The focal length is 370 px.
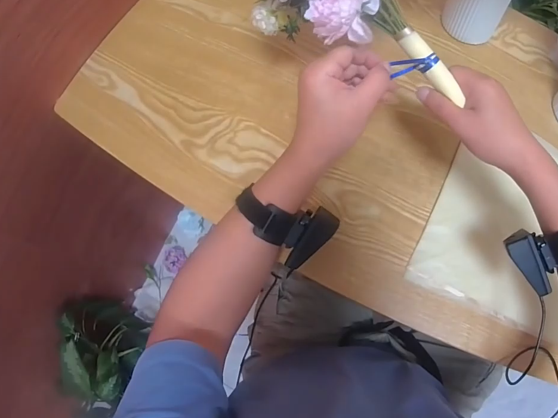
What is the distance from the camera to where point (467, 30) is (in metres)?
0.49

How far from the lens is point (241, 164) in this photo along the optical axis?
506mm

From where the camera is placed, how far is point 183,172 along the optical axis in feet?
1.70

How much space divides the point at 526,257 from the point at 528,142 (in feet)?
0.36

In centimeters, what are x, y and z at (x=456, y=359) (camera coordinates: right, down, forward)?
(29.6, 27.3, 54.9)

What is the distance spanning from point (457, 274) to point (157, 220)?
1021 millimetres

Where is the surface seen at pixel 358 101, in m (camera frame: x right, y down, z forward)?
(0.070, -0.095, 0.310)

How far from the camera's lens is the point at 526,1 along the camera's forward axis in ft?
3.11

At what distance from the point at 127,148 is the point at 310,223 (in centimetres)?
33.3

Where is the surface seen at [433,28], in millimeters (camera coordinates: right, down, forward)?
(254, -303, 523)

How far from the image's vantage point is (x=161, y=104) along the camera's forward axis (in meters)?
0.55

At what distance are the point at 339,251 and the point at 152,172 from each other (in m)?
0.29

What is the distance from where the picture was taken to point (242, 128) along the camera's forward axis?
0.52 m

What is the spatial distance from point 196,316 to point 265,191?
0.462 feet

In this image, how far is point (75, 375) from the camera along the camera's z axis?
0.82 metres

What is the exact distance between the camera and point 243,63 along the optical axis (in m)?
0.55

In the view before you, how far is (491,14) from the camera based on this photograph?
43.8 cm
